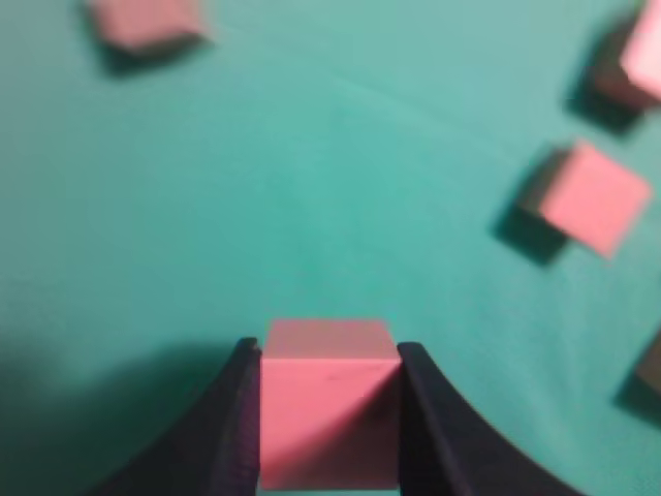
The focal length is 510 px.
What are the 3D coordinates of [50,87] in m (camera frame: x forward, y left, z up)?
(0.203, 0.112, 0.057)

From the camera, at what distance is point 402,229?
21.4 centimetres

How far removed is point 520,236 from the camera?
0.693 ft

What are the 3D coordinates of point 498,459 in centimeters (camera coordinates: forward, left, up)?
(7.3, -2.4, -3.3)

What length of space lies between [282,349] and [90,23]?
162mm

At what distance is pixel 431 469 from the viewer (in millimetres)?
87

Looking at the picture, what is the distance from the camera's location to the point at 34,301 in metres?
0.221

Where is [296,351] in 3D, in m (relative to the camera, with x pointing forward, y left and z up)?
(0.111, 0.008, -0.027)

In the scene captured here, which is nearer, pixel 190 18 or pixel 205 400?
pixel 205 400

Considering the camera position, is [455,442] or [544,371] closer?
[455,442]

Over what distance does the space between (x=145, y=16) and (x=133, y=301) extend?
0.116 metres

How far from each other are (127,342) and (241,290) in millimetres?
56

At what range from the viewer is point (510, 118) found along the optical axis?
0.202 m

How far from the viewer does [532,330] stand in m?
0.221

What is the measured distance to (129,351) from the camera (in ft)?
0.744

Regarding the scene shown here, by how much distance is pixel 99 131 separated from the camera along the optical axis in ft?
0.678

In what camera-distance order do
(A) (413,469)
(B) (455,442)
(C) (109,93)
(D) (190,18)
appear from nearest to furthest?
(B) (455,442), (A) (413,469), (D) (190,18), (C) (109,93)

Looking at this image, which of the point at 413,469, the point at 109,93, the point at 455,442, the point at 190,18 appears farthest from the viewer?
the point at 109,93

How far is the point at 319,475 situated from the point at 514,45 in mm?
167

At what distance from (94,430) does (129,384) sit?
29 mm

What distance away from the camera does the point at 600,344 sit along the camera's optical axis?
0.727ft

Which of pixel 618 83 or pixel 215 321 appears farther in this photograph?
pixel 215 321

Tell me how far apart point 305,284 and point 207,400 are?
132mm
